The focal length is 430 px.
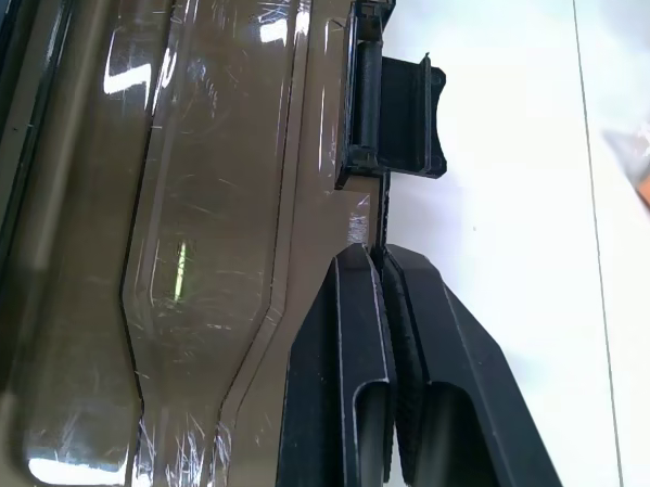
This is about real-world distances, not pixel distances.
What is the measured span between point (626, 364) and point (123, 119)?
247 millimetres

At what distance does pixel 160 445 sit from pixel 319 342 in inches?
2.54

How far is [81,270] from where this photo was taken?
0.105 metres

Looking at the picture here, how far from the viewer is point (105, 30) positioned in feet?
0.394

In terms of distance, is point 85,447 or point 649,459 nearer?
point 85,447

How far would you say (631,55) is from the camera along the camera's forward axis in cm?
29.0

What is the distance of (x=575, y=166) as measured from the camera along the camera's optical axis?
0.232 metres

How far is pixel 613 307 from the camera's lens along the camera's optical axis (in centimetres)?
22.0

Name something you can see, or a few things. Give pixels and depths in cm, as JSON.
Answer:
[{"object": "black latch", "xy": [399, 107], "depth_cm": 11.9}]

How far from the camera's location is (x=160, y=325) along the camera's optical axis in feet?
0.351

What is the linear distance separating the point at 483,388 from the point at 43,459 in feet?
0.325

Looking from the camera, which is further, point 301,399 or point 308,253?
point 308,253

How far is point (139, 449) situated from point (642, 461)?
0.738ft

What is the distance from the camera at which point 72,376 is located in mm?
100

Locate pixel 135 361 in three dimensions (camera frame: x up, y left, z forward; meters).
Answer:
(-0.029, 0.047, 0.104)

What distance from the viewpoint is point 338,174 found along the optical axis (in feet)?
0.385

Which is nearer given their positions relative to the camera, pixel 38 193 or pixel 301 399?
pixel 301 399

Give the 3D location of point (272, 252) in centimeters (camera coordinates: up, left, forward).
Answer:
(-0.2, 1.4, 11.6)
